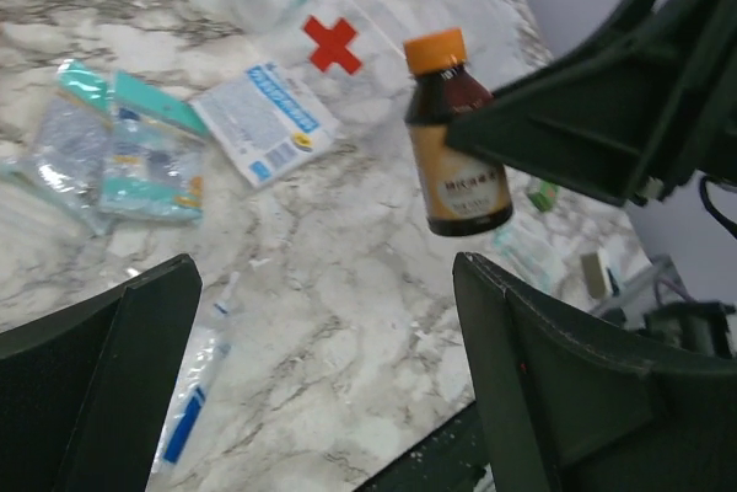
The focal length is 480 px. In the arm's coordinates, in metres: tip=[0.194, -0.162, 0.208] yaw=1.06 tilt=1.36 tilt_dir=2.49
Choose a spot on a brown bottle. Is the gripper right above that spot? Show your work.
Brown bottle: pixel (464, 190)
Spot straight below the gripper: (160, 347)
Offset right in the picture ≈ 0.087 m
Offset up in the picture ≈ 0.057 m
Picture right, in the arm's axes = (cos(yaw), sin(yaw)) = (cos(1.06), sin(1.06)) = (0.489, 0.872)
Picture up, in the arm's axes = (-sin(yaw), cos(yaw)) = (-0.872, 0.489)
Move = offset right * picture right + offset up * picture up = 0.087 * (0.489, 0.872) + 0.057 * (-0.872, 0.489) = (-0.007, 0.104) m
Target = tip + move = (0.194, -0.162) + (-0.007, 0.104) = (0.187, -0.058) m
Length of the move = sqrt((-0.007)^2 + 0.104^2) = 0.104 m
Lined up (within 0.02 m)? 0.104 >= 0.02, so no
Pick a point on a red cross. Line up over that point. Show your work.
Red cross: pixel (334, 39)
Spot straight below the gripper: (160, 347)
Offset right in the picture ≈ 0.081 m
Offset up in the picture ≈ 0.237 m
Picture right, in the arm's axes = (cos(yaw), sin(yaw)) = (cos(1.06), sin(1.06)) = (0.489, 0.872)
Picture up, in the arm's axes = (-sin(yaw), cos(yaw)) = (-0.872, 0.489)
Move = offset right * picture right + offset up * picture up = 0.081 * (0.489, 0.872) + 0.237 * (-0.872, 0.489) = (-0.167, 0.187) m
Target = tip + move = (0.194, -0.162) + (-0.167, 0.187) = (0.027, 0.025) m
Length of the move = sqrt((-0.167)^2 + 0.187^2) = 0.251 m
Lined up before moving (within 0.02 m)? 0.251 >= 0.02, so no
